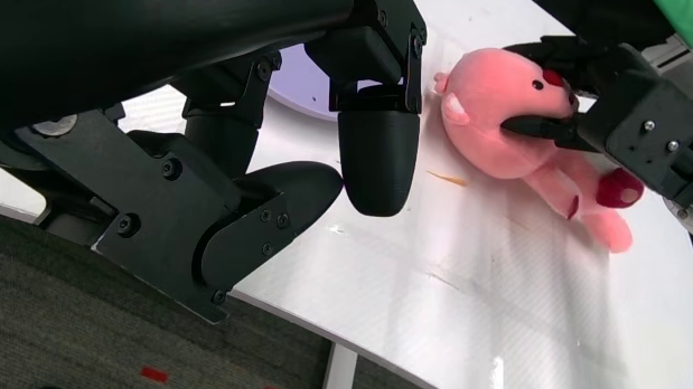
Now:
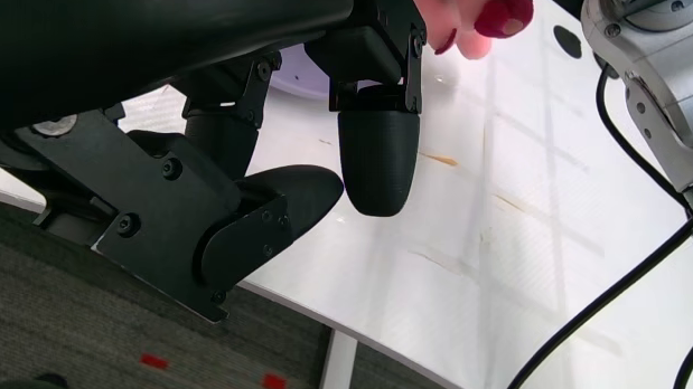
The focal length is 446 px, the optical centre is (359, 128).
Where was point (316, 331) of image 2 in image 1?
[315, 345]
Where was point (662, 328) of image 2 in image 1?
[668, 349]
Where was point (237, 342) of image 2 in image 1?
[238, 355]
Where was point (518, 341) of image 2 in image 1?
[530, 363]
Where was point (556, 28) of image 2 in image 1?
hidden
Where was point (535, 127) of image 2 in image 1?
hidden
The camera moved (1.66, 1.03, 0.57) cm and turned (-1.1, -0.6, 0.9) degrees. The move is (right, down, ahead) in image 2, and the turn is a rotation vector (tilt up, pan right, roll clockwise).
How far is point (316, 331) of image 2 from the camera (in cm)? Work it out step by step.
Match in image 1: (315, 345)
Lens distortion: small
With the camera's turn undone = (315, 345) rotated by (1.1, 0.6, -0.9) degrees = (323, 335)
Disparity in x = 323 − 316 = 7 px, too small to triangulate
Depth ≈ 93.8 cm
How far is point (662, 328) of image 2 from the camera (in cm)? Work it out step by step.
Match in image 1: (668, 349)
Lens distortion: small
With the camera's turn undone = (668, 349) rotated by (1.1, 0.6, -0.9) degrees = (675, 335)
Disparity in x = 675 − 662 = 13 px
Pixels from centre = 675 − 359 = 316 px
Depth = (focal length × move right − pixels from centre × move ahead) ÷ disparity = (446 × 1.66 − 316 × 0.57) ÷ 13 = (740.36 − 180.12) ÷ 13 = 560.24 ÷ 13 = 43.1 cm
